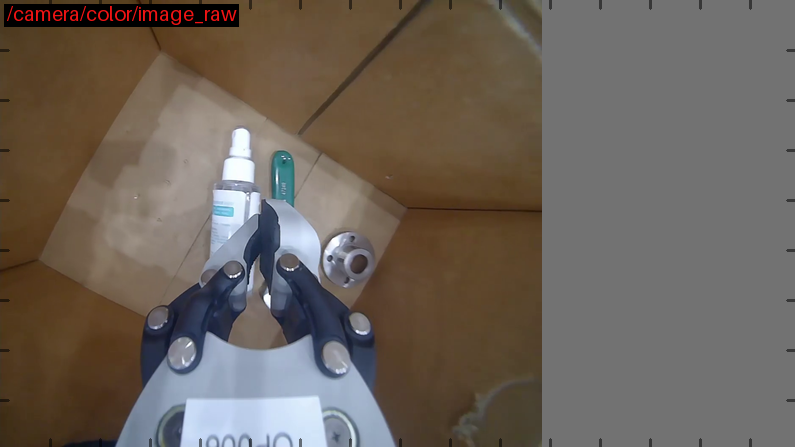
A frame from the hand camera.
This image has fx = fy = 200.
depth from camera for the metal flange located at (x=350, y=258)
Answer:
189 millimeters
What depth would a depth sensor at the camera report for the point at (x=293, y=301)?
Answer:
82 millimeters
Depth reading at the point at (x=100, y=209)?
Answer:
177 millimeters
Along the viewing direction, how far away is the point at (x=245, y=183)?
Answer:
167 millimeters
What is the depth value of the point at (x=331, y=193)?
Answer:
204 millimeters
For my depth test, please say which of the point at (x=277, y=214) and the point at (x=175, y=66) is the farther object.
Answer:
the point at (x=175, y=66)
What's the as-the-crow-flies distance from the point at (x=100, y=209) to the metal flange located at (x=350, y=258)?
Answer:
232 millimeters
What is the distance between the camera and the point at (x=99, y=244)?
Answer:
180 millimeters
